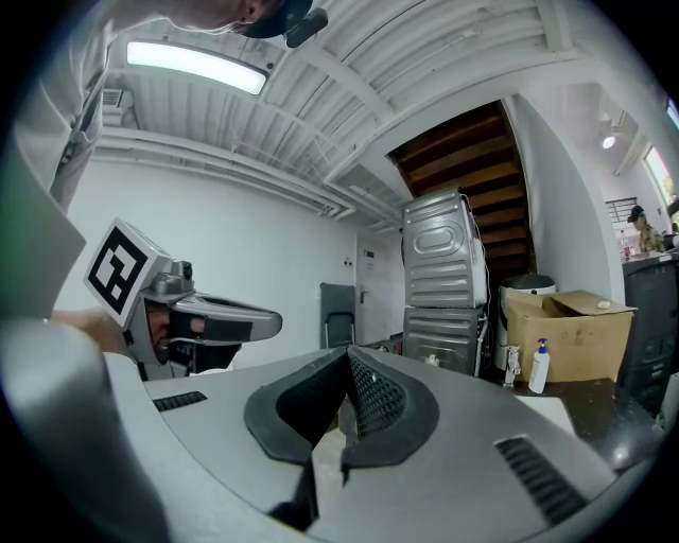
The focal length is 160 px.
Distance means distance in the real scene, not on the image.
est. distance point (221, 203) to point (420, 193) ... 240 cm
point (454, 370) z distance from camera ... 77 cm
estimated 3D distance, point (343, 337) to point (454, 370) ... 163 cm
